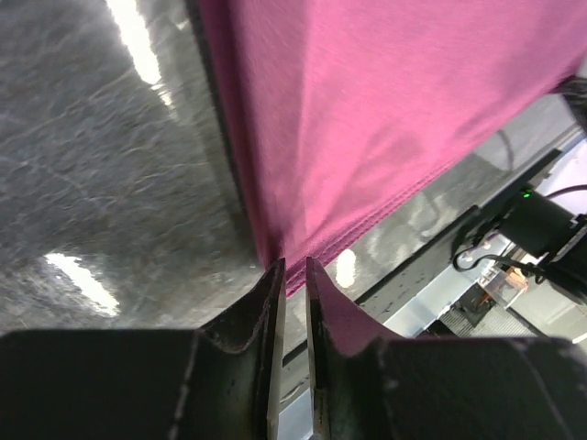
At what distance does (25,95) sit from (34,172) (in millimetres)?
16

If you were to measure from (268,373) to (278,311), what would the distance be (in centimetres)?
2.9

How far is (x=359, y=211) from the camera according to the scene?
185mm

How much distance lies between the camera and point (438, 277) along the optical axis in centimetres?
46.1

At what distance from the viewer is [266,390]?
0.254 ft

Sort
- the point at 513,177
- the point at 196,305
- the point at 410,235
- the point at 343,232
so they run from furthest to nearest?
the point at 513,177
the point at 410,235
the point at 343,232
the point at 196,305

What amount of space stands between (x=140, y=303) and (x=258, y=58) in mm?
84

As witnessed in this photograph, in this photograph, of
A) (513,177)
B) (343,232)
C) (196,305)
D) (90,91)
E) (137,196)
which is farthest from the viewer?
(513,177)

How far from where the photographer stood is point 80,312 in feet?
0.334

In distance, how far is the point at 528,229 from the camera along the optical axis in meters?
0.395

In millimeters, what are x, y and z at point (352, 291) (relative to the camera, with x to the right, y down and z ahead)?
(40, 52, 267)

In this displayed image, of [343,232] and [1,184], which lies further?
[343,232]

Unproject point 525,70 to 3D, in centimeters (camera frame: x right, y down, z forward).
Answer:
(12.9, -8.7, 20.3)

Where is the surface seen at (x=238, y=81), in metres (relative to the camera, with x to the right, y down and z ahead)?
(-0.015, -0.035, 0.088)

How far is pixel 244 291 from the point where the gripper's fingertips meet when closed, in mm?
27

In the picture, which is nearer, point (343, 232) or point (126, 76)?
point (126, 76)

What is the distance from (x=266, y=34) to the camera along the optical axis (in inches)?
3.36

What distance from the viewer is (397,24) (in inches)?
4.60

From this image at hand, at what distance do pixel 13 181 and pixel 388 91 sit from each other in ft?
0.397

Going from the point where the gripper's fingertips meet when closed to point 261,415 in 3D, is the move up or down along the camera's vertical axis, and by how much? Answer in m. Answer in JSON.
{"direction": "down", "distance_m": 0.021}

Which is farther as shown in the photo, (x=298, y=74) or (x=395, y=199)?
(x=395, y=199)

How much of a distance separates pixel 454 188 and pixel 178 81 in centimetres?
23.6

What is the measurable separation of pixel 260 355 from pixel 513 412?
0.047 metres

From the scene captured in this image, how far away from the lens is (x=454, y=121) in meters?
0.194

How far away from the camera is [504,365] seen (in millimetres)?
33

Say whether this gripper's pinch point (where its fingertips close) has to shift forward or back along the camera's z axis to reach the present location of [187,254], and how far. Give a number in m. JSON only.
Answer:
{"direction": "back", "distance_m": 0.033}

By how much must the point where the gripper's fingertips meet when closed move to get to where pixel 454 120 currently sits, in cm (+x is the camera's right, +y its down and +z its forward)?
(8.6, -7.3, 4.4)
